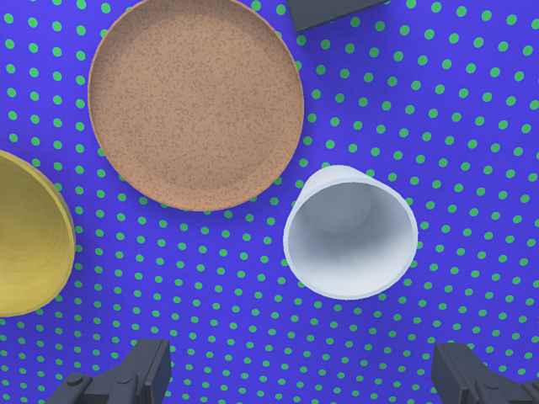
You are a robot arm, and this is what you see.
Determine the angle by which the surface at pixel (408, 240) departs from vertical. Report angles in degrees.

Around 11°.

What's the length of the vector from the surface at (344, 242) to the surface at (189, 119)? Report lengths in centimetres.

Around 15.5 centimeters.

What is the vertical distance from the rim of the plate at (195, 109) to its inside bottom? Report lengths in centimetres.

Around 0.9 centimeters.

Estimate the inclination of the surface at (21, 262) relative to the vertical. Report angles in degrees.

Around 53°.

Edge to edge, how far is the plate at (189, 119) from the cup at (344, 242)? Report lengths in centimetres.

Around 2.0 centimeters.

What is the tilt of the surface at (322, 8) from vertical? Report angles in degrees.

Around 90°.

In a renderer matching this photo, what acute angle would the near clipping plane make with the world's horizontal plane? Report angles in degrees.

Around 19°.

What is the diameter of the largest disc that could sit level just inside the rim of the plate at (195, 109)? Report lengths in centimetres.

Around 15.8 centimeters.

